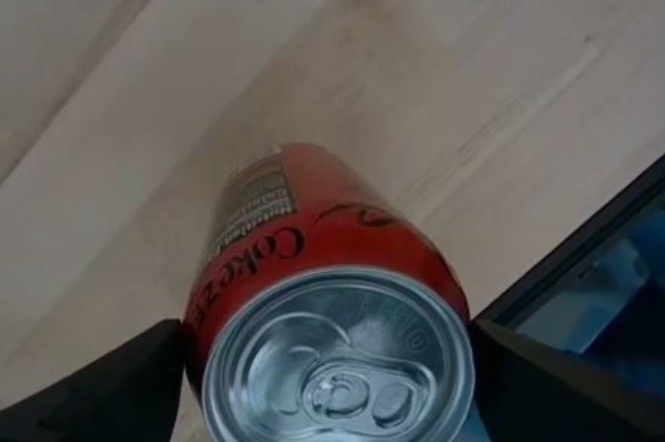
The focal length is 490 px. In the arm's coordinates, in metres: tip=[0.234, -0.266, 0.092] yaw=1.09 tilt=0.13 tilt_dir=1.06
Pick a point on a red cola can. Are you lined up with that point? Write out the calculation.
Red cola can: pixel (326, 354)
Going straight down, the gripper lands at: (336, 346)
Gap right in the image ≈ -0.005 m
Gap up in the image ≈ 0.007 m
Image right, in the arm's axes = (cos(yaw), sin(yaw)) = (cos(1.09), sin(1.09)) = (0.462, 0.887)
Image up, in the arm's axes = (-sin(yaw), cos(yaw)) = (-0.887, 0.462)
Move = gap right × image right + gap up × image up = -0.005 × (0.462, 0.887) + 0.007 × (-0.887, 0.462) = (-0.009, -0.001) m
New position = tip + move = (0.234, -0.266) + (-0.009, -0.001) = (0.225, -0.267) m
Length of the move = √((-0.009)² + (-0.001)²) = 0.009 m
Lined up (within 0.02 m)? 0.009 < 0.02, so yes
